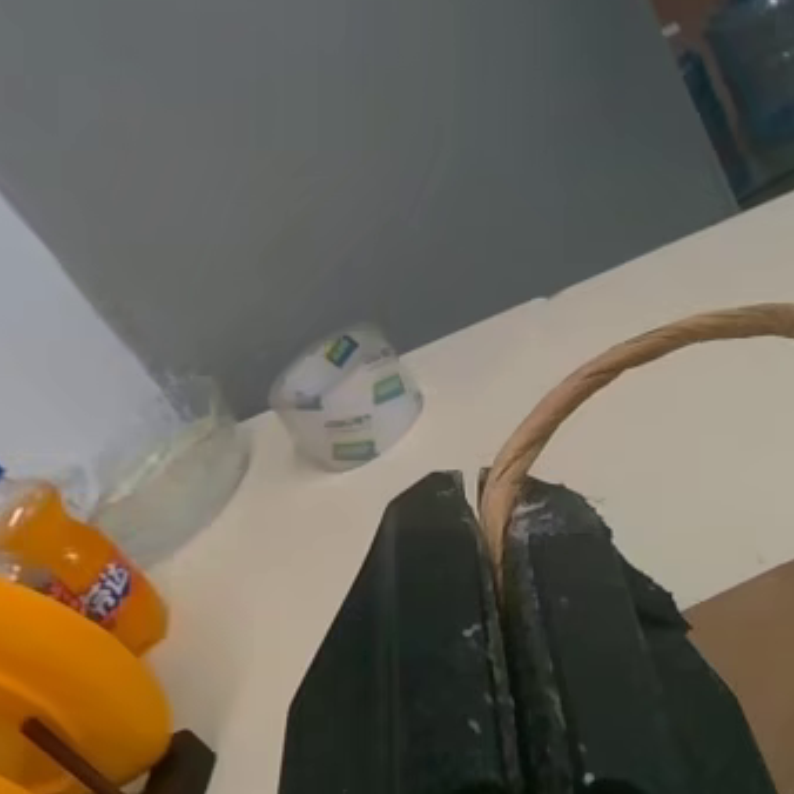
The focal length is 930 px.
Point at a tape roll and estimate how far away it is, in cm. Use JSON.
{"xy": [344, 400], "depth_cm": 59.1}
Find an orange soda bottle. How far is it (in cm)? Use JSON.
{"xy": [19, 517], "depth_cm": 52.0}
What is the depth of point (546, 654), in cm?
6.6
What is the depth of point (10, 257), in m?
0.787
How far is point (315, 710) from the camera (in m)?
0.066
